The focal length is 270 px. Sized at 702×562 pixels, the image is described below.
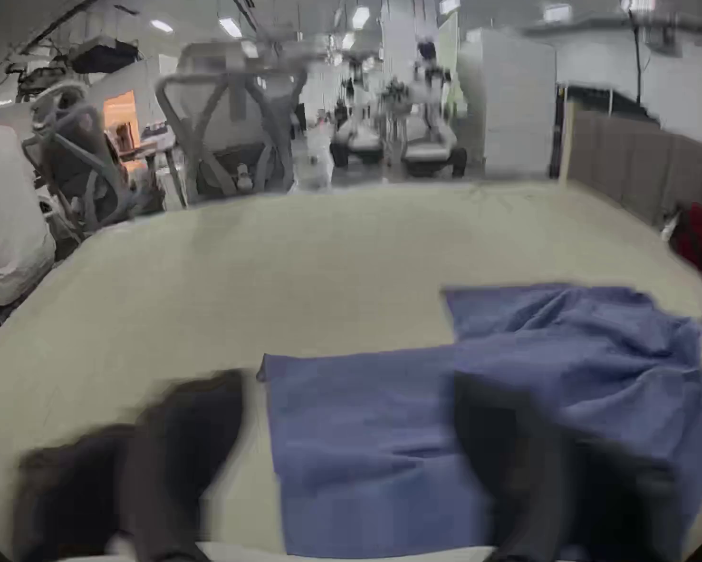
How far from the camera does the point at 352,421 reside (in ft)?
0.71

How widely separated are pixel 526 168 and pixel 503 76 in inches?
43.67

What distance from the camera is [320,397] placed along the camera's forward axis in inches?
9.44

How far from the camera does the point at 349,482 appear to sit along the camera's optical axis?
173mm

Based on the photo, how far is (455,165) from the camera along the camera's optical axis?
2.48 m

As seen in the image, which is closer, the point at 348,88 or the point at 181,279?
the point at 181,279

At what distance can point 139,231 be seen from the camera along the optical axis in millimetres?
655

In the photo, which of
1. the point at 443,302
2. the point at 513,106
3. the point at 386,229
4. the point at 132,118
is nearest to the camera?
the point at 443,302

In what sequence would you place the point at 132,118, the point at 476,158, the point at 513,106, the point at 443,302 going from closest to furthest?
the point at 443,302, the point at 513,106, the point at 476,158, the point at 132,118

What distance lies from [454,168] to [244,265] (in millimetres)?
2662

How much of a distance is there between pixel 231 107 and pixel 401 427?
87.2 centimetres

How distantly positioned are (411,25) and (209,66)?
557.9 cm

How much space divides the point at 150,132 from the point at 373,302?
6.472ft

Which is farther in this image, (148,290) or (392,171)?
(392,171)

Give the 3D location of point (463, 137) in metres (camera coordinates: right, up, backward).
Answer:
(1.433, 1.789, -2.902)

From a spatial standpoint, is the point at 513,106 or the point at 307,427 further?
the point at 513,106

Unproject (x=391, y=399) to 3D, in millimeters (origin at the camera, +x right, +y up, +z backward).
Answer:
(37, -109, -232)

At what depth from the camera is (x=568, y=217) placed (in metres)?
0.58

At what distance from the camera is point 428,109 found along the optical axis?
2.32 m

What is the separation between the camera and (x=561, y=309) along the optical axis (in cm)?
29.8

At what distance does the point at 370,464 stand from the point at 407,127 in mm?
3625

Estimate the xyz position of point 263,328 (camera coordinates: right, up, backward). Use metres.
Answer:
(-0.109, -0.060, -0.325)

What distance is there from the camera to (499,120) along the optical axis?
90.36 inches
